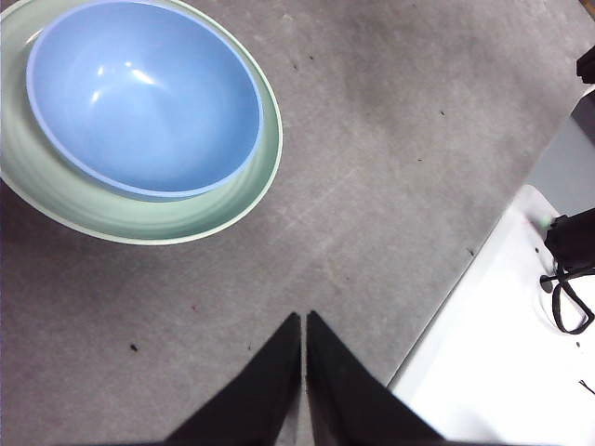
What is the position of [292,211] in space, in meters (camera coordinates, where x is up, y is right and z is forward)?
(0.010, -0.010, 0.351)

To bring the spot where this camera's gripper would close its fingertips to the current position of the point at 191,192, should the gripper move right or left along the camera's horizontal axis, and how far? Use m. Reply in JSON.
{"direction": "left", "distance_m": 0.075}

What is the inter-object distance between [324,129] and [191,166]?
0.14 m

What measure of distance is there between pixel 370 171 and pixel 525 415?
0.27m

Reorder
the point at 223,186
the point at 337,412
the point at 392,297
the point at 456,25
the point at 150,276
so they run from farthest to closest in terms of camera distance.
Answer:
the point at 456,25
the point at 392,297
the point at 223,186
the point at 150,276
the point at 337,412

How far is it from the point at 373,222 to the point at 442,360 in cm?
13.5

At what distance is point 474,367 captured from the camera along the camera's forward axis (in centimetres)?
38.2

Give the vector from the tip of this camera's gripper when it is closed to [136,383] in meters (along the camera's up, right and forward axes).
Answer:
(-0.068, -0.104, 0.137)

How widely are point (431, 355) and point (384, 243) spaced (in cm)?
10.4

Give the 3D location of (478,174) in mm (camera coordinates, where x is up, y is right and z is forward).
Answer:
(55, 194, 474)

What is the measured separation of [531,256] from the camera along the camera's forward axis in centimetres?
46.8

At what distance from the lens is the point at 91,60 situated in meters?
0.30

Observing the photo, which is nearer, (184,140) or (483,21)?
(184,140)

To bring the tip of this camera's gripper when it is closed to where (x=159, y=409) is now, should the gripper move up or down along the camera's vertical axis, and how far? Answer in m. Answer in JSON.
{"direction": "down", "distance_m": 0.085}

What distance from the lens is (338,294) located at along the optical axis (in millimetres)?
345

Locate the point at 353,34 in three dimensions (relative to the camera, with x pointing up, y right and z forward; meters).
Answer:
(0.203, 0.053, 0.456)

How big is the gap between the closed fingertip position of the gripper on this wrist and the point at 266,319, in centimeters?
19.4

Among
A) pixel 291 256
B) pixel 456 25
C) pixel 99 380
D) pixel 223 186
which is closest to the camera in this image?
pixel 99 380

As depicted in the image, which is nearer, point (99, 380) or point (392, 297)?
point (99, 380)

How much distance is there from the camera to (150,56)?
1.052 feet

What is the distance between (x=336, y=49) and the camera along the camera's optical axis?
0.44 m

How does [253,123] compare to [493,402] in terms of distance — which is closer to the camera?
[253,123]

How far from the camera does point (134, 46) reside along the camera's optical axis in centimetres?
31.3

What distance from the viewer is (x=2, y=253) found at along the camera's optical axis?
0.822 feet

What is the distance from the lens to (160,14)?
0.999ft

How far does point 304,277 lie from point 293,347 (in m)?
0.24

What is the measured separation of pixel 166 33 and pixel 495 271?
14.69 inches
